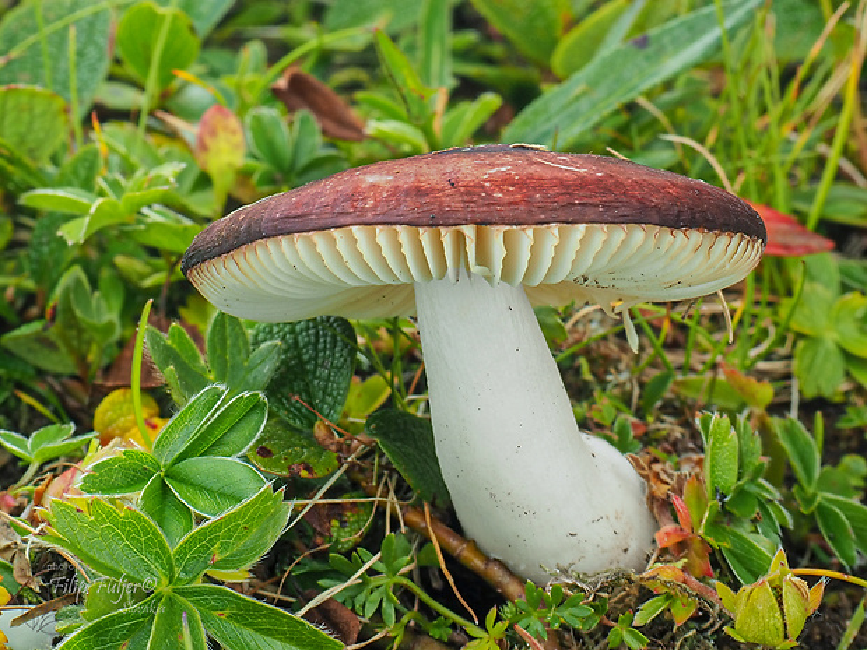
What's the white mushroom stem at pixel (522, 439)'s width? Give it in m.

Probably around 0.017 metres.

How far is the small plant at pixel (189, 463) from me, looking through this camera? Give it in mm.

It's roughly 124 millimetres from the lens.

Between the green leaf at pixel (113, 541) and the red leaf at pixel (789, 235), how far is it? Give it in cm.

That's roughly 10.5 centimetres.

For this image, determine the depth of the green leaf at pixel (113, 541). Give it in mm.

It's 115 millimetres away.

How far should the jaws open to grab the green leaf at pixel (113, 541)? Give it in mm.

That'd be about 7 millimetres.

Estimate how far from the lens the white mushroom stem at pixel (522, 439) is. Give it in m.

Approximately 0.134 metres.

